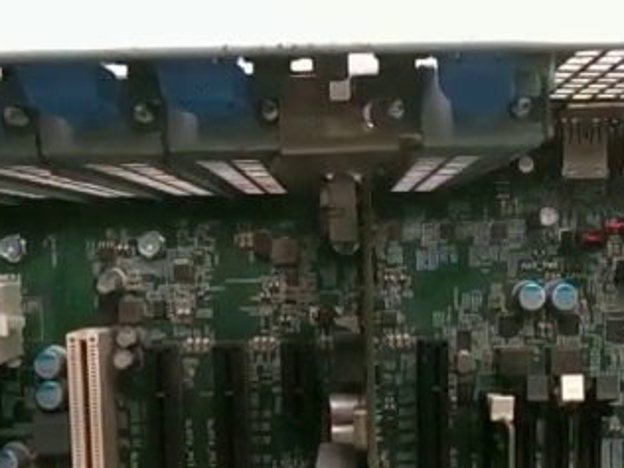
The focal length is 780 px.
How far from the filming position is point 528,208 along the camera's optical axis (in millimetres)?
234

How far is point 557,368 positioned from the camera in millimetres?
228

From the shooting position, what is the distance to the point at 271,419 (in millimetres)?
236

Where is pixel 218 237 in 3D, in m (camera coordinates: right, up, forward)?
(-0.028, -0.002, 0.238)

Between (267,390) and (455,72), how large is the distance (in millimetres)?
144

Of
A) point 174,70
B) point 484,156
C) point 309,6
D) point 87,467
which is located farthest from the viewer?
point 87,467

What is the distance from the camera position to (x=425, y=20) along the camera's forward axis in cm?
8.7

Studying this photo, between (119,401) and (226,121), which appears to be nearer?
(226,121)

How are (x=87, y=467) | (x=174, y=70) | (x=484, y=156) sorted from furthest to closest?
(x=87, y=467)
(x=484, y=156)
(x=174, y=70)

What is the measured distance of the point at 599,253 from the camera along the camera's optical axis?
23.3 centimetres

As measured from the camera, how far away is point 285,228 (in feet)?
0.78

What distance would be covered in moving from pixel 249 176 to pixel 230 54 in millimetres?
83

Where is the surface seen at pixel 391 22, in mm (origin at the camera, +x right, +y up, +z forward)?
(9, 23, 87)

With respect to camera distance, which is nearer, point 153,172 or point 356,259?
point 153,172

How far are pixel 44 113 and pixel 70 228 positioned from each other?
0.12 meters

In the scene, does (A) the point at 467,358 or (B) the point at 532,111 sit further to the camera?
(A) the point at 467,358

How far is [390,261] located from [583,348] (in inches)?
2.59

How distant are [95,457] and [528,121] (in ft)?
0.53

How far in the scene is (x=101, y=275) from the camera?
0.23 m

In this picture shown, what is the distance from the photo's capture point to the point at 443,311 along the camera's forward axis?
0.771 ft

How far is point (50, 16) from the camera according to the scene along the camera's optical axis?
0.290 feet

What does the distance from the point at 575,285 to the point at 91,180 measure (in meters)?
0.14

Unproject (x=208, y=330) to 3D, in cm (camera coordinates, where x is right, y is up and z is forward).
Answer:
(-3.1, -3.0, 23.8)
